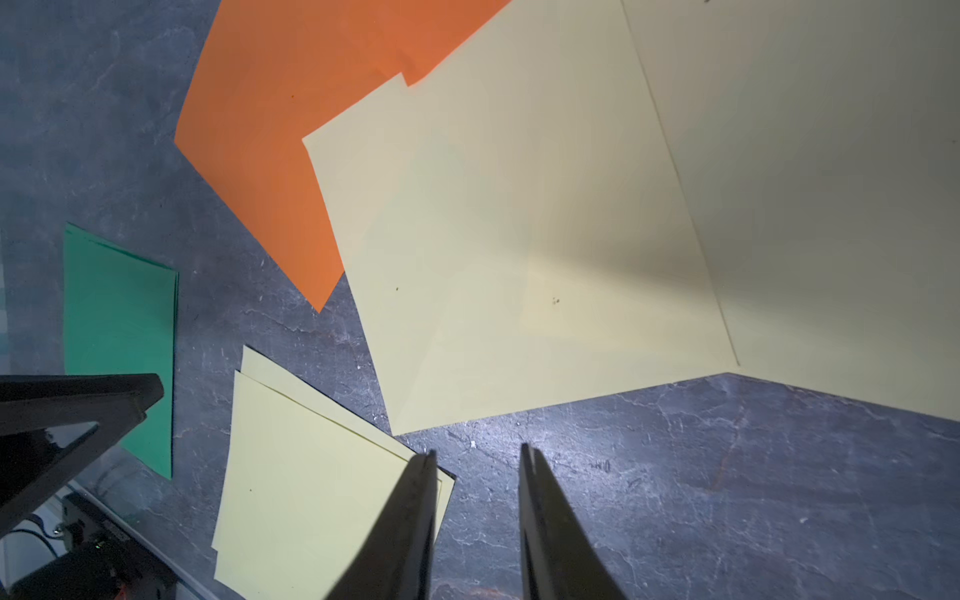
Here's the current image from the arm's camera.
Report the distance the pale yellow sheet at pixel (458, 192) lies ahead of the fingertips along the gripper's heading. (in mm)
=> approx. 128 mm
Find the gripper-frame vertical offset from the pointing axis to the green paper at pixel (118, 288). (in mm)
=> down by 54 mm
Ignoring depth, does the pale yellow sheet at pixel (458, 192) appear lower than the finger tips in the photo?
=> no
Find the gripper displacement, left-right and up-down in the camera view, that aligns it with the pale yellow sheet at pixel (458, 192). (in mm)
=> left by 10 mm, then up by 50 mm
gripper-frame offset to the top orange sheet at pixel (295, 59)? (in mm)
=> left by 118 mm, then up by 117 mm, then forward by 197 mm
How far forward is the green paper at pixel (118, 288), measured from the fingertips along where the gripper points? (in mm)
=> approx. 224 mm
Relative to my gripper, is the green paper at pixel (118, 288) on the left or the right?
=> left
